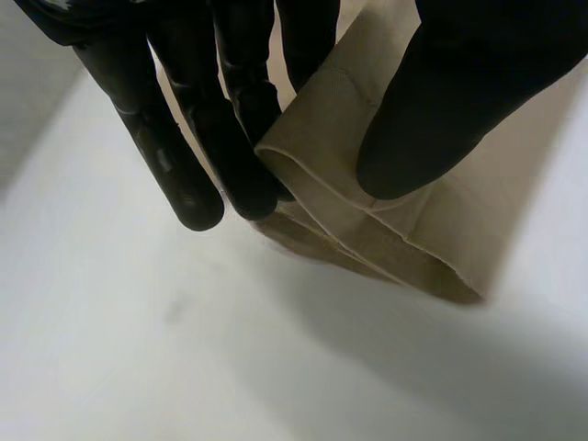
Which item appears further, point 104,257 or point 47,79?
point 47,79

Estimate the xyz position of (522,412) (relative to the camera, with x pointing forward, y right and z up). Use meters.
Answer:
(0.201, 0.128, -0.106)

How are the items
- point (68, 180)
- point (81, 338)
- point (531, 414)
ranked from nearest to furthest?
point (531, 414) < point (81, 338) < point (68, 180)

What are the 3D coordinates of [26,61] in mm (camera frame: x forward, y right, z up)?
(605, -455, 275)

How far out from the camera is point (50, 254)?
1.540ft

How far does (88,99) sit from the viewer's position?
635mm

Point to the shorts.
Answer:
[367,221]

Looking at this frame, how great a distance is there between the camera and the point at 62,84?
0.651 m

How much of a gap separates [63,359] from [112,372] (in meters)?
0.080

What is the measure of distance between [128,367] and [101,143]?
0.360 meters

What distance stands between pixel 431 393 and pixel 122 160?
0.465m

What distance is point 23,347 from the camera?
0.416 meters

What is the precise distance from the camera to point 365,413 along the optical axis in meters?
0.229

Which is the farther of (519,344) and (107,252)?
(107,252)

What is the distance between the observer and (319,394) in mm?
245

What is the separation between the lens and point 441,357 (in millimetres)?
226

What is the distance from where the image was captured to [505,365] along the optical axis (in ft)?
0.695

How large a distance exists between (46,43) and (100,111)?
165 millimetres
